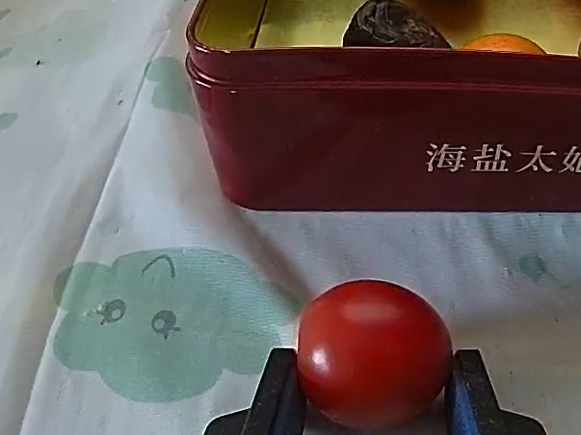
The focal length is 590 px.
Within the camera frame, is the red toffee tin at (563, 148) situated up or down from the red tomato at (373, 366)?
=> up
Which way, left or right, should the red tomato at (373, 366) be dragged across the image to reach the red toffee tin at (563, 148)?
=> right
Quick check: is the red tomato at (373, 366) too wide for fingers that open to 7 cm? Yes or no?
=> no
